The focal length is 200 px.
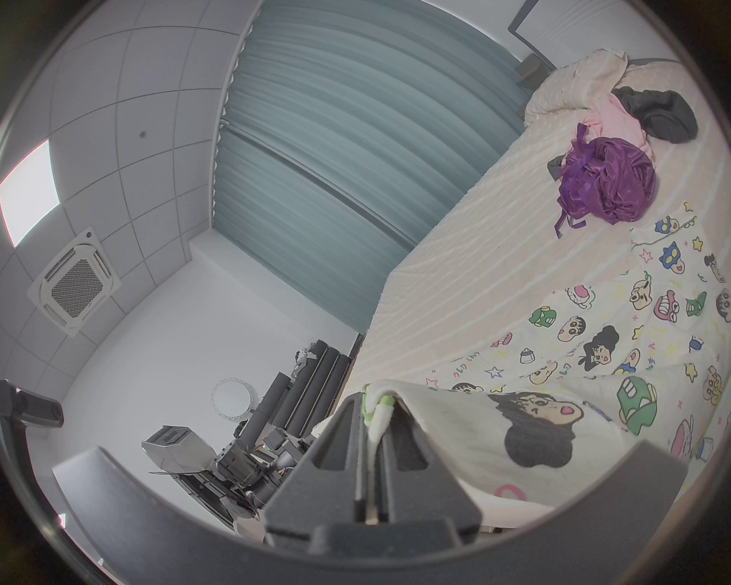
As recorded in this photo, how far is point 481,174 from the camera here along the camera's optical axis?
1190mm

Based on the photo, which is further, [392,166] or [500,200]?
[392,166]

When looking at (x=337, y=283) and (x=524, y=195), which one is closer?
(x=524, y=195)

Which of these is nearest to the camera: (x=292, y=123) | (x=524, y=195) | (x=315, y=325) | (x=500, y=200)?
(x=524, y=195)

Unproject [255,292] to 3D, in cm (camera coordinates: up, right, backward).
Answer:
(1.2, -145.9, -243.1)

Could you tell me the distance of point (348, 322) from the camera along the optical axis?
2.768 metres

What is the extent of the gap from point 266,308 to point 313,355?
35.92 inches

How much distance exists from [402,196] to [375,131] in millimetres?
559

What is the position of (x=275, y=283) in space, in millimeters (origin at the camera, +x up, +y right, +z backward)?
(131, -1255, -2635)

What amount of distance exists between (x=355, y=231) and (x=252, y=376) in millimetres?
2125

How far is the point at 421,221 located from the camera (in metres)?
1.590

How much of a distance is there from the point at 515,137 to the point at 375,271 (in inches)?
67.34

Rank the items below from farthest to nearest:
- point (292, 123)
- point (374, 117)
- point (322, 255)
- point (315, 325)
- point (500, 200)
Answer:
point (315, 325) > point (322, 255) > point (292, 123) > point (374, 117) > point (500, 200)

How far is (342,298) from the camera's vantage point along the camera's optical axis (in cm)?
250.0

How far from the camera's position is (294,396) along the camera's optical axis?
1978 mm

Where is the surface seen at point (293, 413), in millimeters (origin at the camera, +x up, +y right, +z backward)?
(-1305, -774, -1874)

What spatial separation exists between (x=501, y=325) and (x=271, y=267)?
9.234 feet

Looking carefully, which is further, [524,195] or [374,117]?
[374,117]

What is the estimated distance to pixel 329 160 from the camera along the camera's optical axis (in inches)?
58.88

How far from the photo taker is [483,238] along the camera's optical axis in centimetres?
63.9

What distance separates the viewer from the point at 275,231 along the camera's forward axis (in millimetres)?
2185

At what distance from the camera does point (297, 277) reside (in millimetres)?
2564

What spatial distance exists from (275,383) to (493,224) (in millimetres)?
2335
